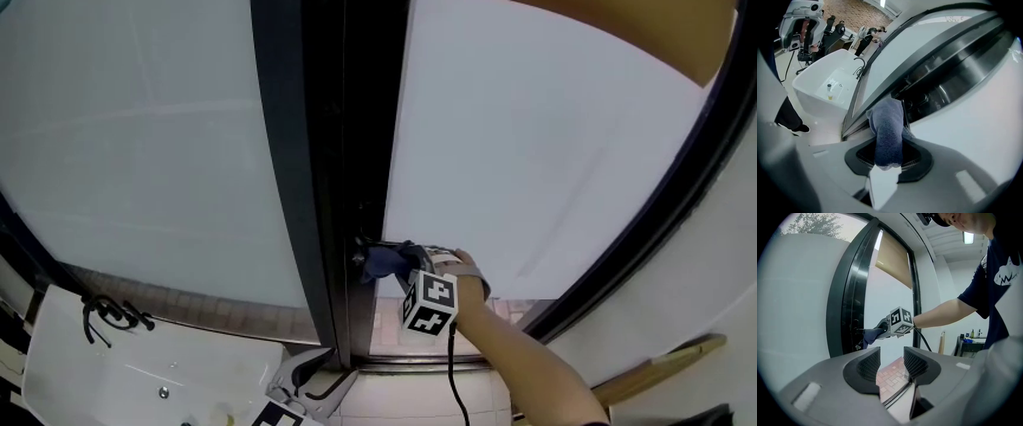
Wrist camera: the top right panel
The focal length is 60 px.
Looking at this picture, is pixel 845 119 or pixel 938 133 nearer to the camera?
pixel 938 133

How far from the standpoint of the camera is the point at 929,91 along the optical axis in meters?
0.14

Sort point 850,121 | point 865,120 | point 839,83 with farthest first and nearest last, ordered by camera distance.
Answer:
point 839,83 > point 850,121 > point 865,120

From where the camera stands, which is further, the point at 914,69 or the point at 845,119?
the point at 845,119

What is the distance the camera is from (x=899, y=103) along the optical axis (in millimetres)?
113

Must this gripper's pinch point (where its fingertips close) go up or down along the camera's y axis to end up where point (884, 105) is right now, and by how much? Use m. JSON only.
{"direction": "up", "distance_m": 0.053}

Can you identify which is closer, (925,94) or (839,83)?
(925,94)

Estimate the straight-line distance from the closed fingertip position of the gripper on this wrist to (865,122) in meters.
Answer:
0.25

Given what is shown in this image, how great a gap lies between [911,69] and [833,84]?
4.923ft

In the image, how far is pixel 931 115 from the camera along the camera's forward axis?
5.41 inches

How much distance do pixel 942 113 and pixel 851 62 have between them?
186.3cm

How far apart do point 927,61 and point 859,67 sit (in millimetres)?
1599

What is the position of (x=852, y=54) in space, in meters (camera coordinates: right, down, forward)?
(-0.915, -1.234, 1.161)

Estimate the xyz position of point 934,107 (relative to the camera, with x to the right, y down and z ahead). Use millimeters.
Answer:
(107, 7, 129)

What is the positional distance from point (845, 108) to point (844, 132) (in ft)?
1.04

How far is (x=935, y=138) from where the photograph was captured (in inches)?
4.54

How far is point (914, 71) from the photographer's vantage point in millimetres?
160

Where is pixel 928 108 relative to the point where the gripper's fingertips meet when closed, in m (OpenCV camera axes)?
(0.101, -0.043, 0.034)

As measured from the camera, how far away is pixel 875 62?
113.8 centimetres

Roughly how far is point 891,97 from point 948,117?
0.16 metres

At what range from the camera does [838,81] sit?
1.08m

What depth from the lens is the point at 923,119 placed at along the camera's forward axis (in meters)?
0.15

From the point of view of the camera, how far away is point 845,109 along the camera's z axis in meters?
0.62

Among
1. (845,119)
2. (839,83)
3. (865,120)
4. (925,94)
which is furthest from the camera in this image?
(839,83)

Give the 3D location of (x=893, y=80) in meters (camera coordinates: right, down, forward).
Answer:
(0.012, -0.083, 0.201)

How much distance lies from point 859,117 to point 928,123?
355 mm

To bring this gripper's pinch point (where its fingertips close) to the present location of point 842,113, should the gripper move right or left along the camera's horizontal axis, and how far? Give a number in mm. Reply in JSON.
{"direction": "left", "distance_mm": 580}
